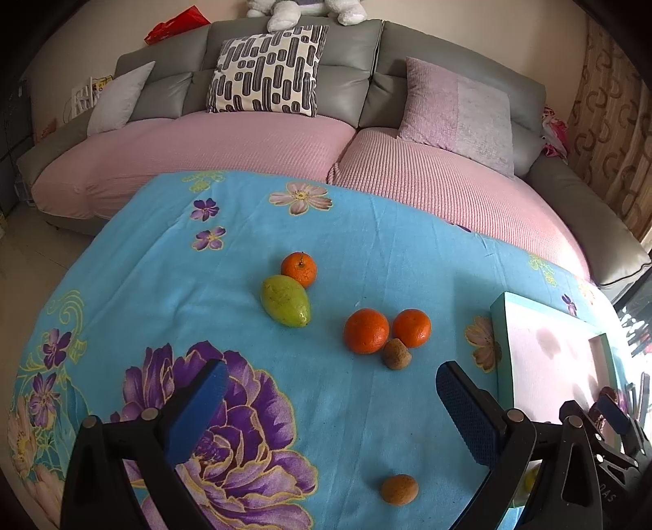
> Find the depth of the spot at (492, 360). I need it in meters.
Depth: 0.221 meters.
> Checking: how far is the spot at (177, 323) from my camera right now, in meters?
Somewhere near 0.199 meters.
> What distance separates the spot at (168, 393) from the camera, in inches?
That's 6.2 inches.
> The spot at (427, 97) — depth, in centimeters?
Looks like 55.8 centimeters.
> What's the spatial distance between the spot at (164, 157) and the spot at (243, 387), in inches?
Roughly 22.3 inches in a straight line.
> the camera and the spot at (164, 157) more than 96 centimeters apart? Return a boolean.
false
